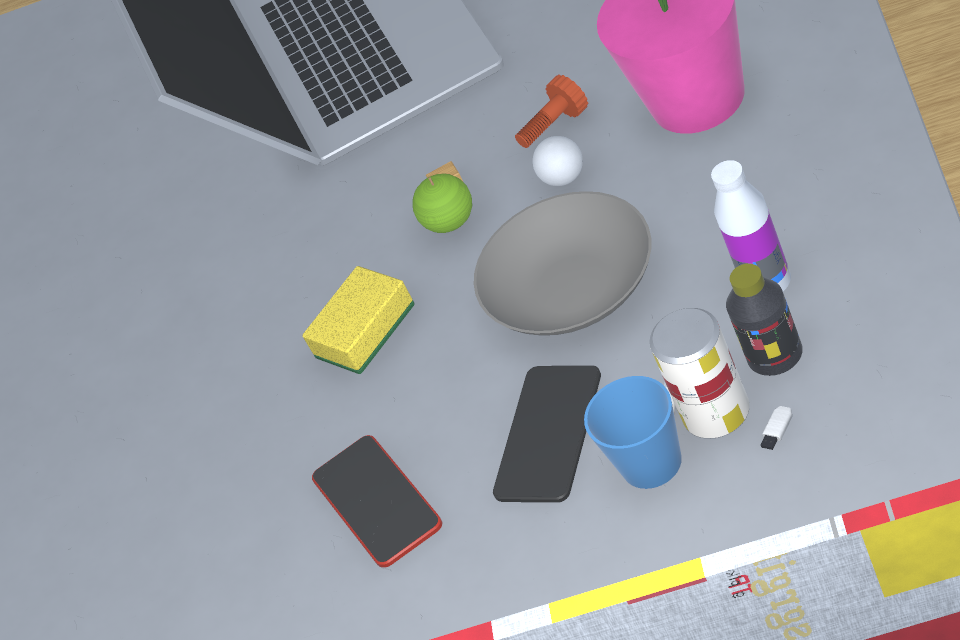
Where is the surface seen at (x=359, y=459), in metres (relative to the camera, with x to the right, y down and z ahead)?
(-0.120, 0.139, 2.318)

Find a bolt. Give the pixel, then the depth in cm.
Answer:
(558,104), 252.4 cm

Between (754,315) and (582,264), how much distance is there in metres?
0.280

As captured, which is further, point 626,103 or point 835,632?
point 626,103

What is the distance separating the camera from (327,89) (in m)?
2.698

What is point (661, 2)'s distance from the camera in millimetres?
2395

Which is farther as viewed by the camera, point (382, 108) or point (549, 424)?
point (382, 108)

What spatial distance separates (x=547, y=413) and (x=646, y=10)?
17.67 inches

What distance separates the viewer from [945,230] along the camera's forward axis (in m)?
2.269

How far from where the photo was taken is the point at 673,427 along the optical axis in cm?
214.6

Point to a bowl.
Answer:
(563, 263)

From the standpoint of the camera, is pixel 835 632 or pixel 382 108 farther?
pixel 382 108

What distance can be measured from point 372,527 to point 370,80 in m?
0.641

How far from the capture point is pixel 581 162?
97.01 inches

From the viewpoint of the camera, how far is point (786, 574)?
1.842 metres

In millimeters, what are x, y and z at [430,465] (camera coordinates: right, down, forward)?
(-49, 143, 2293)

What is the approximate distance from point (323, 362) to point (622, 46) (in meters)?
0.450

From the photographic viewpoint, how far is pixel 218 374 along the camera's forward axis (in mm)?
2474

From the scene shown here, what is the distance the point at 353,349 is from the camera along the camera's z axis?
2.383 m
